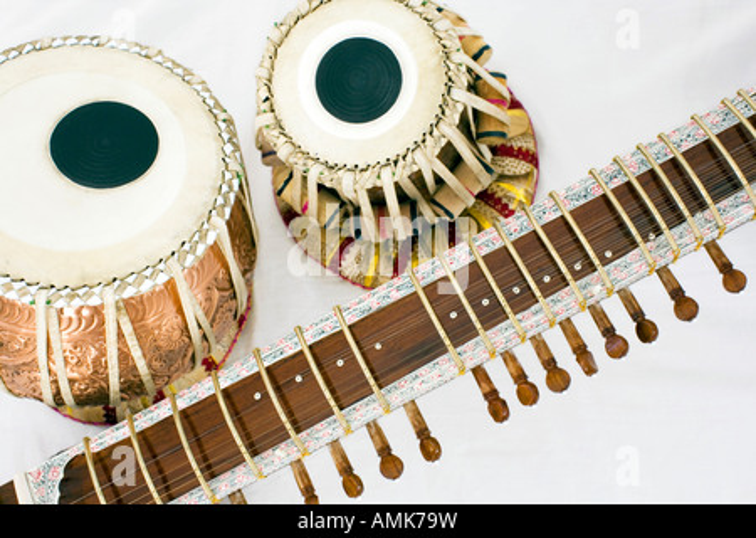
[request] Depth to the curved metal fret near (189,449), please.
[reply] about 91.1 cm
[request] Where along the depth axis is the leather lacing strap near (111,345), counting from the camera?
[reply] about 91.9 cm
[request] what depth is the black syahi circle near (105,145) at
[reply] about 88.9 cm
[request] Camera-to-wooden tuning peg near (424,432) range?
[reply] about 90.7 cm
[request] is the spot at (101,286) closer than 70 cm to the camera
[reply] no
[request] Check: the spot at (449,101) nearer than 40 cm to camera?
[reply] no
